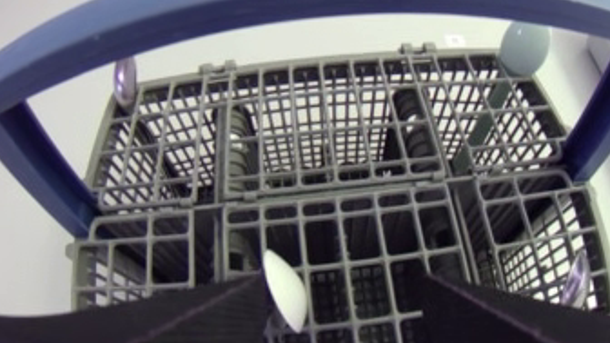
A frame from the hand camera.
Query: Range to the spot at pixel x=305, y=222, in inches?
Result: Depth: 5.8 inches.
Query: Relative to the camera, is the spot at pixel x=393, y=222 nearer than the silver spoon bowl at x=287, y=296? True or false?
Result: false
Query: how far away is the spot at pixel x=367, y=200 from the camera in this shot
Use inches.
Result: Maybe 6.0 inches.
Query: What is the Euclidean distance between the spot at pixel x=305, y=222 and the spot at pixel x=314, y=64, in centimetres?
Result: It comes to 8.2 centimetres.
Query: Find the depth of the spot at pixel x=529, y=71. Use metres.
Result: It's about 0.175 metres away.
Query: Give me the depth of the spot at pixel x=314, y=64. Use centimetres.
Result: Close to 19.2 centimetres.
